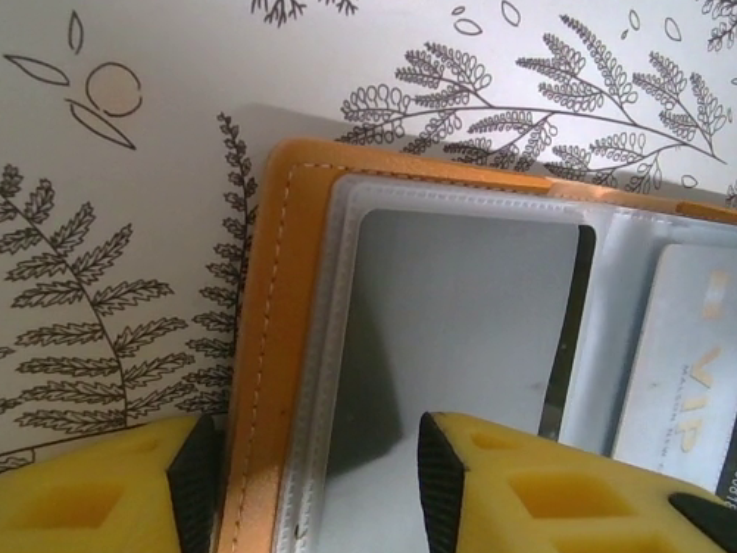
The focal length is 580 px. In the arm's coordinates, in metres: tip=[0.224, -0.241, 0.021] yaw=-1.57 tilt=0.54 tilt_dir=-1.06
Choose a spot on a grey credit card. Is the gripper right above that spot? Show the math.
Grey credit card: pixel (708, 297)
Spot straight below the gripper: (310, 431)
Offset right in the image ~ 0.103 m
Offset up in the image ~ 0.008 m
Image right, in the arm's axes = (cos(yaw), sin(yaw)) = (cos(-1.57), sin(-1.57)) = (0.001, -1.000)
Image up, in the arm's axes = (-sin(yaw), cos(yaw)) = (1.000, 0.001)
Move = offset right * image right + offset up * image up = 0.103 * (0.001, -1.000) + 0.008 * (1.000, 0.001) = (0.008, -0.103) m
Goal = tip + move = (0.224, -0.241) + (0.008, -0.103) = (0.232, -0.344) m
Length of the move = sqrt(0.008**2 + (-0.103)**2) = 0.103 m
Lined up (within 0.02 m)? 0.103 >= 0.02, so no
